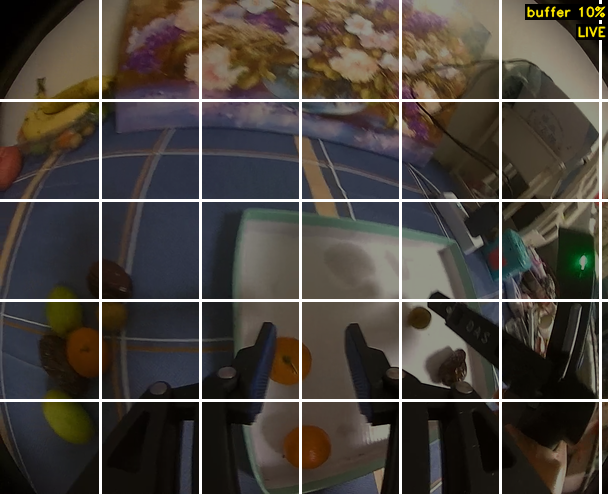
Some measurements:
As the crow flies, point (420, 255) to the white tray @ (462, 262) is 3 in.
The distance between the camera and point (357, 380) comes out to 3 in.
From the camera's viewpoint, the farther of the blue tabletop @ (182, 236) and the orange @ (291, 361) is the blue tabletop.
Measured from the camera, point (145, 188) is 8 in away.
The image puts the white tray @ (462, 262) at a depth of 11 in.
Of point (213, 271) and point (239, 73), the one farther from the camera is point (239, 73).
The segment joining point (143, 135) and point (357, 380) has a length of 15 in.
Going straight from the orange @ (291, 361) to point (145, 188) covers 9 in.
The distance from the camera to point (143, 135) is 9 in.
